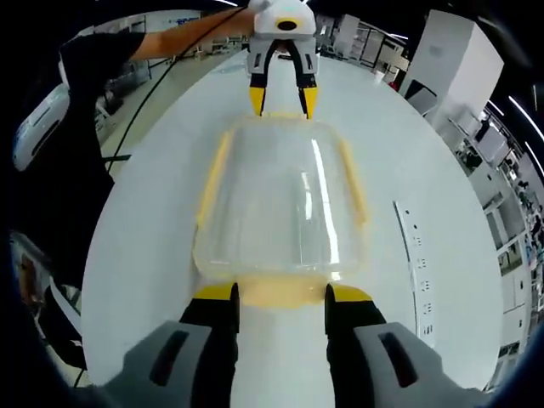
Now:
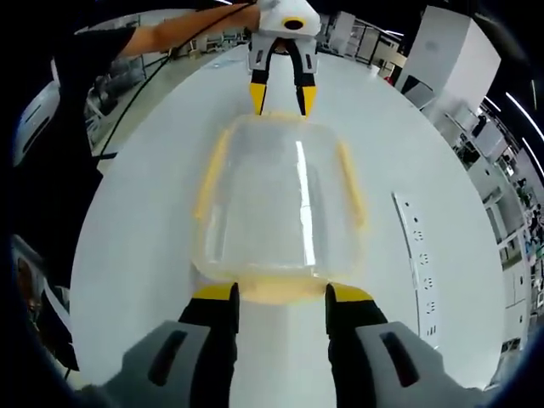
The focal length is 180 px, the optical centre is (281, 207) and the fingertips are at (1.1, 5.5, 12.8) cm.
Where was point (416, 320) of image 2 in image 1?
[413, 321]
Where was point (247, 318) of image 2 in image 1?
[248, 318]
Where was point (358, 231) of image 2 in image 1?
[360, 228]
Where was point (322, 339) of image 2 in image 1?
[321, 340]
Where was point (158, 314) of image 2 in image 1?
[161, 315]
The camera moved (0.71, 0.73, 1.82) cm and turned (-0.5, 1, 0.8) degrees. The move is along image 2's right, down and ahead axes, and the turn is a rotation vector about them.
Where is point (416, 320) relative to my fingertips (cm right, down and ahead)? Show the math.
Same point in image 1: (413, 321)
Lens distortion: too large to triangulate
Depth by eye ≈ 16.6 cm
Right of the camera ≈ 19.7 cm
Down from the camera ≈ 16.6 cm
Offset = (right, down, depth) − fingertips = (19.7, 16.6, 16.6) − (1.1, 5.5, 12.8) = (18.6, 11.1, 3.8) cm
Would the fingertips close on that exact spot? no
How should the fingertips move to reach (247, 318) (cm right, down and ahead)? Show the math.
Same point in image 1: (248, 318)
Lens distortion: too large to triangulate
Depth by eye ≈ 16.2 cm
Right of the camera ≈ -3.6 cm
Down from the camera ≈ 11.7 cm
Offset = (right, down, depth) − fingertips = (-3.6, 11.7, 16.2) − (1.1, 5.5, 12.8) = (-4.7, 6.2, 3.4) cm
Would the fingertips close on that exact spot? no
